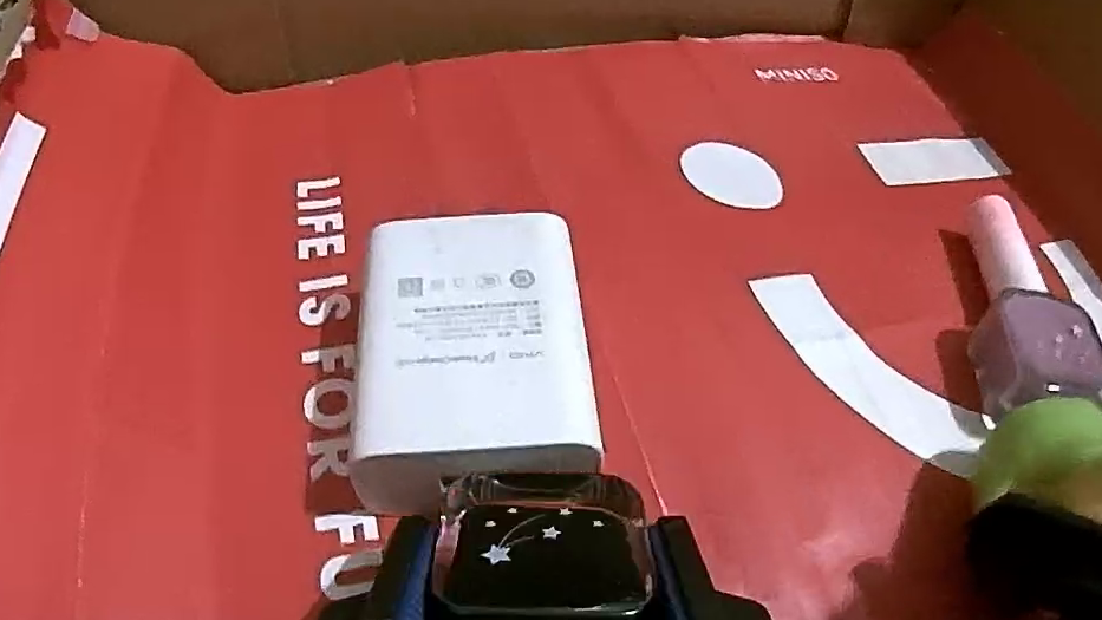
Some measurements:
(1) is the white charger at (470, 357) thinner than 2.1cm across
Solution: No.
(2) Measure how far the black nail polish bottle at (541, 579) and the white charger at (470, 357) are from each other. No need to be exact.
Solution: 4cm.
